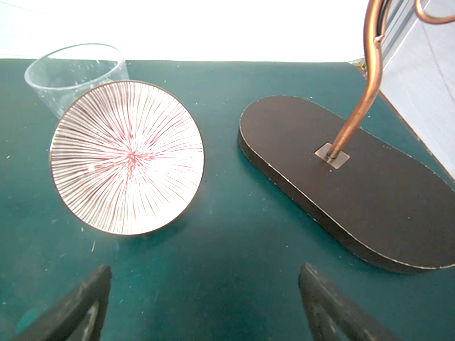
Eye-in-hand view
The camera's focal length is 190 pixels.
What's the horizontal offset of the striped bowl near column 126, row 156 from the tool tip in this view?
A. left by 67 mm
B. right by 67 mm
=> A. left by 67 mm
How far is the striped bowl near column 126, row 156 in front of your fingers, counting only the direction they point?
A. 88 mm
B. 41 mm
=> A. 88 mm
